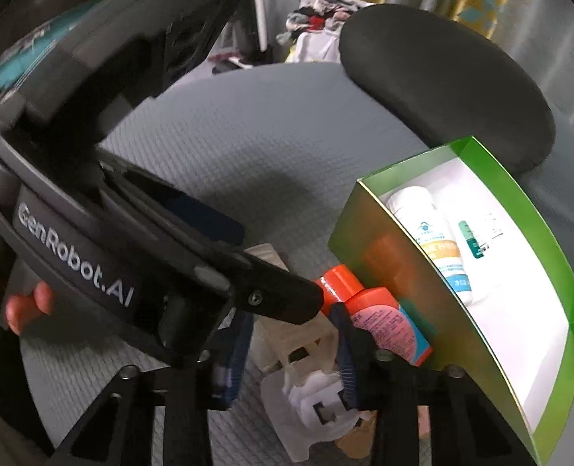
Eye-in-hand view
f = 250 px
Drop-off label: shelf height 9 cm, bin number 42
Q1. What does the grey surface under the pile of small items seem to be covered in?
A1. Woven fabric

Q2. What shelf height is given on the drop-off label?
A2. The shelf height on the label is 9 cm.

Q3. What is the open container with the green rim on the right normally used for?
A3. It is normally used for holding and storing things.

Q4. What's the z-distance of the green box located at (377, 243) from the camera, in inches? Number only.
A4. 5.3

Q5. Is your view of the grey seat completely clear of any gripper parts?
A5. No, gripper parts cover some of it.

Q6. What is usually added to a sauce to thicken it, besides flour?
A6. Cornstarch

